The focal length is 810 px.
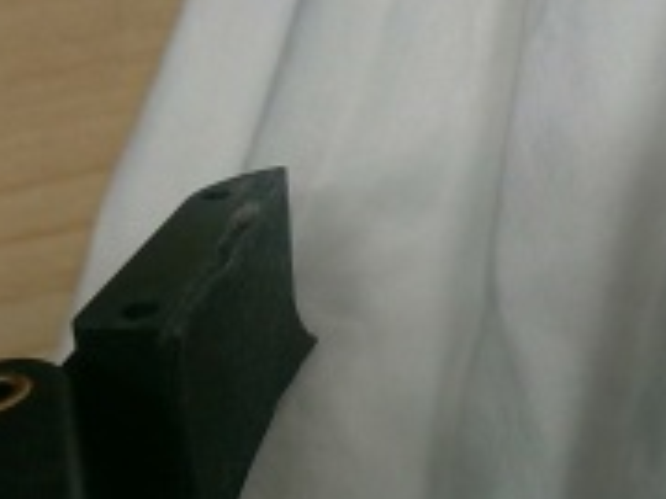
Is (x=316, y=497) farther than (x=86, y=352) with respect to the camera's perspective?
Yes

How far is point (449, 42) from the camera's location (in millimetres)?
134

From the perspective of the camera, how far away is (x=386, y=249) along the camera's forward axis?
11.4 centimetres

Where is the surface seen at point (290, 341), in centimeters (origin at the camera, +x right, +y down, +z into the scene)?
(-0.5, 1.1, 10.2)

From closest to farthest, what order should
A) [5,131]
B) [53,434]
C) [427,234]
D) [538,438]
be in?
[53,434], [538,438], [427,234], [5,131]

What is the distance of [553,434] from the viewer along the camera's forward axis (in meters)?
0.091

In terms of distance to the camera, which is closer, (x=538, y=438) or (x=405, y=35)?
(x=538, y=438)

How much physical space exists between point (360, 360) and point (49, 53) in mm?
104

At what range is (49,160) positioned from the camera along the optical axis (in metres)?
0.157

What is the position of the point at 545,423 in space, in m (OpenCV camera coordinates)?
(0.025, 0.020, 0.092)

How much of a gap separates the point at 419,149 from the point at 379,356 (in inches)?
1.39

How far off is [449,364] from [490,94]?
0.156 feet

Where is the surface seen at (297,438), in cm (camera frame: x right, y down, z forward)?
(-0.4, 2.2, 9.9)

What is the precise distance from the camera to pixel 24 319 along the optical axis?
141 millimetres

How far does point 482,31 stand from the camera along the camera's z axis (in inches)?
5.31

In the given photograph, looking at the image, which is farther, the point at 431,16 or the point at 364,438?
the point at 431,16

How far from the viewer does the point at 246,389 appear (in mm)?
88

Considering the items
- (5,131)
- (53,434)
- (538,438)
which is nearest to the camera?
(53,434)

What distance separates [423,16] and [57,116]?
0.240 feet

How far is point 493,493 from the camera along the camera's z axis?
9.1 cm

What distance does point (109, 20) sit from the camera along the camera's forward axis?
0.561ft

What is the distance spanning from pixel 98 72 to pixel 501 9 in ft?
0.263
